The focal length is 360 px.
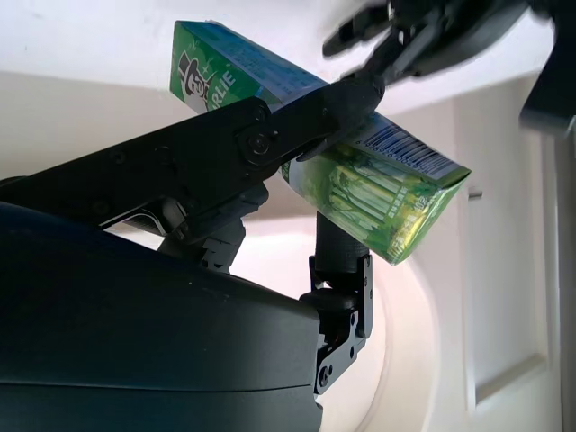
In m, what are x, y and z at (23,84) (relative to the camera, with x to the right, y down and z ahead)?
(-0.370, -0.181, 0.477)

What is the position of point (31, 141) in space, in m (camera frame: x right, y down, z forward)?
(-0.385, -0.110, 0.510)

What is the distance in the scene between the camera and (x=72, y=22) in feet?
1.16

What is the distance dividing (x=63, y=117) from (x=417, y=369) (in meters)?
0.91

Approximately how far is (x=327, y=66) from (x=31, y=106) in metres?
0.42

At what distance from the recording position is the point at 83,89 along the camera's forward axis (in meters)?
0.52

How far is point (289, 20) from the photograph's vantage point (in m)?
0.38

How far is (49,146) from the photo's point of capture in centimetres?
52.3

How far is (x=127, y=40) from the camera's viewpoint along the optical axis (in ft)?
1.30

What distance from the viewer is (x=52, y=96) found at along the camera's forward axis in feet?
1.64

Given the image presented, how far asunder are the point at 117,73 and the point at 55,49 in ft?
0.27

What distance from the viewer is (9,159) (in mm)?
505

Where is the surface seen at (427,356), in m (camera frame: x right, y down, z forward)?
(0.324, 0.342, 0.861)

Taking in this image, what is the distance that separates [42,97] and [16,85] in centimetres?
3.0

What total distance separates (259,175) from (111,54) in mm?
439

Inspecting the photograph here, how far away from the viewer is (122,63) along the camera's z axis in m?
0.45

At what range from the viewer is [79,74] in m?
0.47
